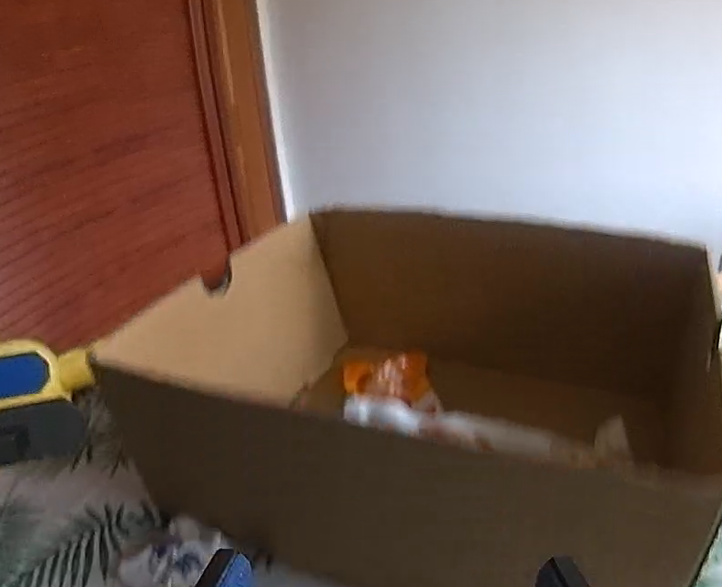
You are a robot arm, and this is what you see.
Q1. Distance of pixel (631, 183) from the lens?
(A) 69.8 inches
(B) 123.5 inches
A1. A

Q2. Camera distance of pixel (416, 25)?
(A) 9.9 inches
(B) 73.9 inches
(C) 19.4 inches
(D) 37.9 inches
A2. B

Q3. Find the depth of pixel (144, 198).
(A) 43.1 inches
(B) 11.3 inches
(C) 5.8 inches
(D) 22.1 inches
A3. A

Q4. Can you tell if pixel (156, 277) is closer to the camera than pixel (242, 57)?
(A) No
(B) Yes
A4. B

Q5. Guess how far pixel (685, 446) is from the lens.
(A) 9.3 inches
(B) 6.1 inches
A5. A

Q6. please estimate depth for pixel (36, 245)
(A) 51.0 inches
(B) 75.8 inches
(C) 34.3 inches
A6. C

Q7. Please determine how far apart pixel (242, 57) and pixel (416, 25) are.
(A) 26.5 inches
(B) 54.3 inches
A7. A

